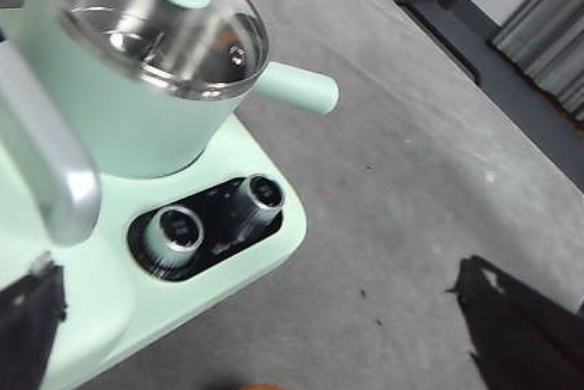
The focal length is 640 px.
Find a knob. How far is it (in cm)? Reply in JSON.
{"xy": [172, 238], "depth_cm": 38.8}
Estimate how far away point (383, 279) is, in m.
0.572
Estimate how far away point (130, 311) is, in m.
0.323
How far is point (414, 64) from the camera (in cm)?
91.3
